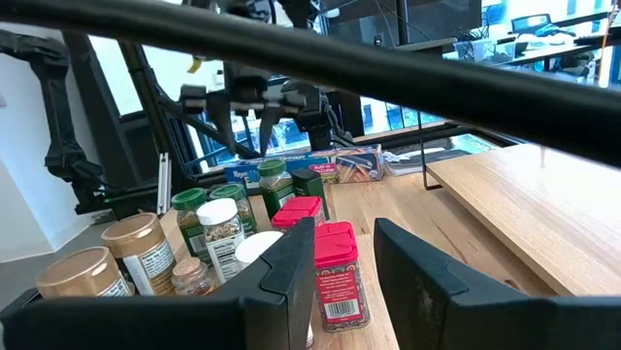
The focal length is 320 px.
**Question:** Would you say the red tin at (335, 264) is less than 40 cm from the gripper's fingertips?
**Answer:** yes

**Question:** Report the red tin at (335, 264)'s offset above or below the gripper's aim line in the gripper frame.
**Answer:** down 10.8 cm

